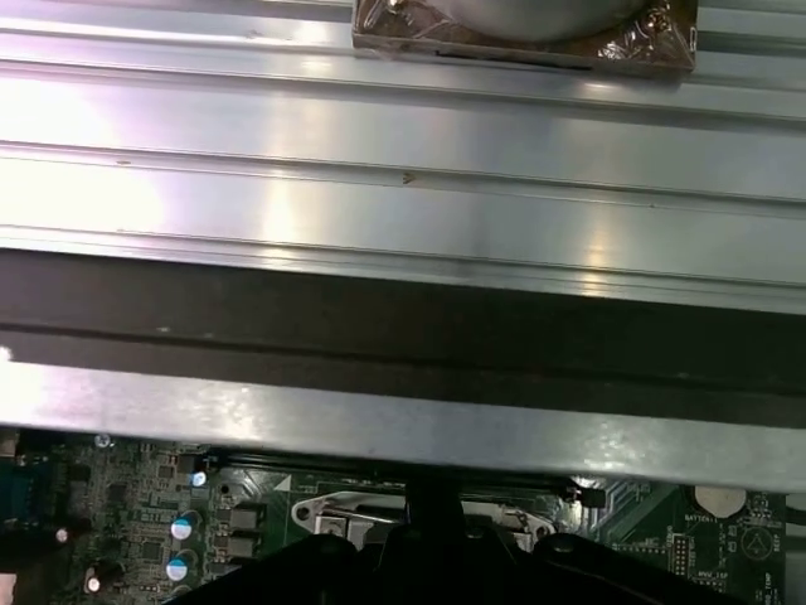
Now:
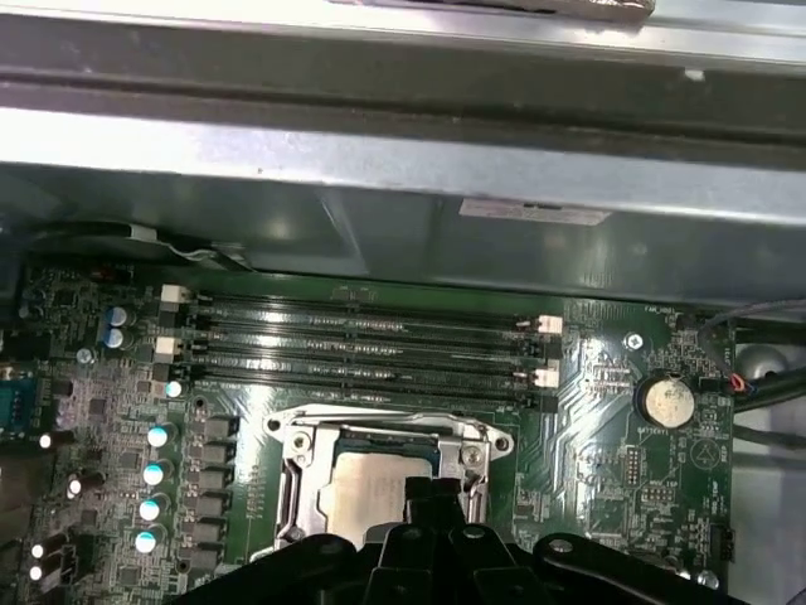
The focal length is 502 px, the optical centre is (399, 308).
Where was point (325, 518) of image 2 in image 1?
out of view
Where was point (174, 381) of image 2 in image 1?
[200, 472]
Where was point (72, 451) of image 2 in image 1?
[90, 541]
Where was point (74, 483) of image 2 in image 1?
[92, 580]
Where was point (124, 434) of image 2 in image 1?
[144, 522]
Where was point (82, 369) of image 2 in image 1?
[100, 453]
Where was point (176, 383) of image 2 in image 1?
[202, 474]
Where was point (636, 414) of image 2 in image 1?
[683, 501]
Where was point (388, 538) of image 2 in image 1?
on the gripper
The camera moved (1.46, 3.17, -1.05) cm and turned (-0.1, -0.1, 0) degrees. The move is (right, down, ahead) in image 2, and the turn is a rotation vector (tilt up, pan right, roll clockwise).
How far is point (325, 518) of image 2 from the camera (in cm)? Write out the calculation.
Match in image 1: out of view, so can't triangulate
Depth ≈ 19.6 cm
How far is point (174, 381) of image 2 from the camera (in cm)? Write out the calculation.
Match in image 1: (200, 472)
Lens distortion: small
Corrected for the turn = (200, 472) rotated by (0.1, 0.1, 0) degrees = (201, 471)
Shift in y = 471 − 381 = 90 px
Pixels from centre = 471 − 308 = 163 px
Depth = (focal length × move down − pixels from centre × move ahead) ÷ shift = (502 × 3.17 − 163 × (-1.05)) ÷ 90 = (1591.34 − (-171.15)) ÷ 90 = 1762.49 ÷ 90 = 19.6 cm
